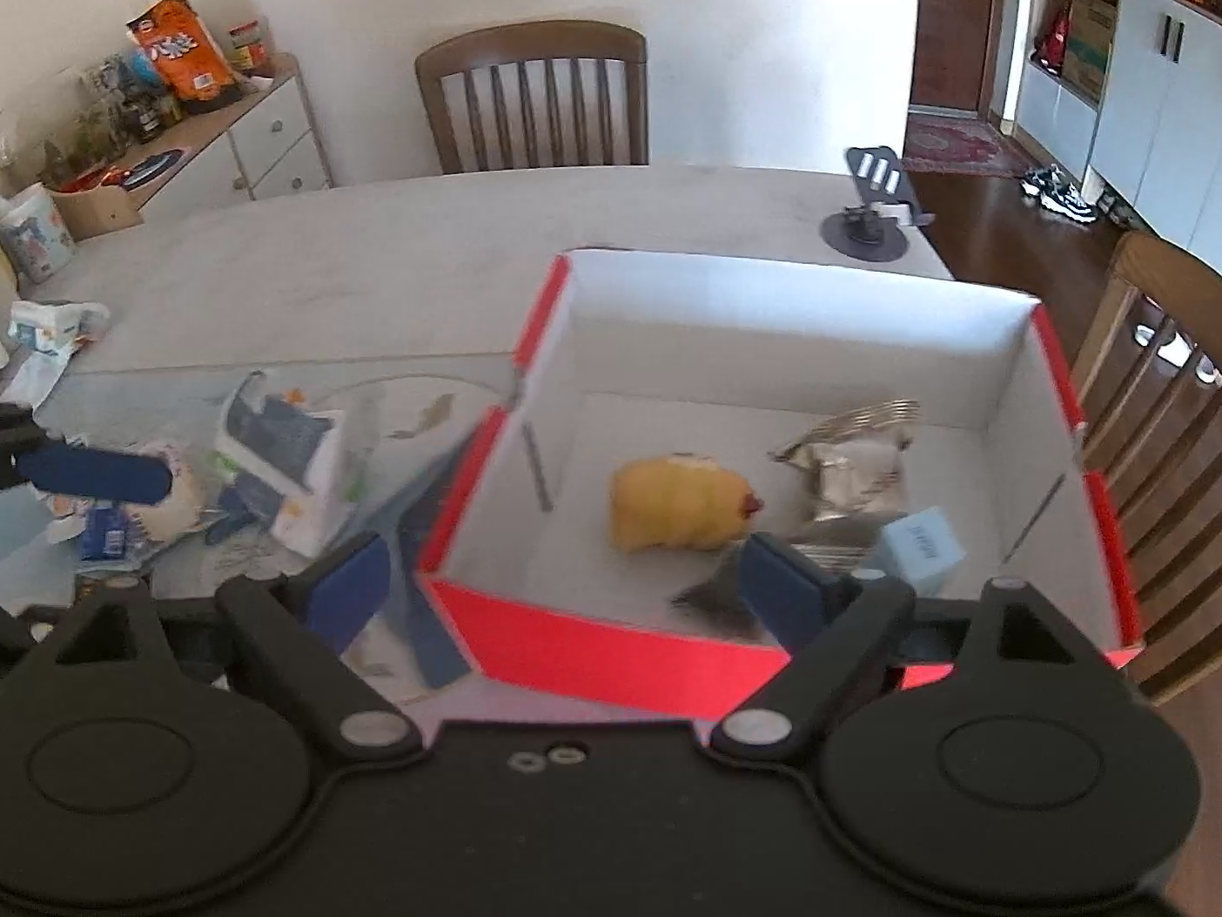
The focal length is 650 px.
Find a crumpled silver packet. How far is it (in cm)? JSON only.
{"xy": [852, 466], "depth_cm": 30.7}
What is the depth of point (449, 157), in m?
1.283
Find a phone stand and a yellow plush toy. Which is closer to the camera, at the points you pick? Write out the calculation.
Phone stand: pixel (875, 198), depth ≈ 47.9 cm
Yellow plush toy: pixel (681, 501), depth ≈ 31.2 cm
Comparison: 31.2 < 47.9
Closer: yellow plush toy
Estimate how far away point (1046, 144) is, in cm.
209.6
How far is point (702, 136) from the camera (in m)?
1.267
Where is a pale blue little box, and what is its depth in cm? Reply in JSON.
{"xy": [923, 549], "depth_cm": 23.9}
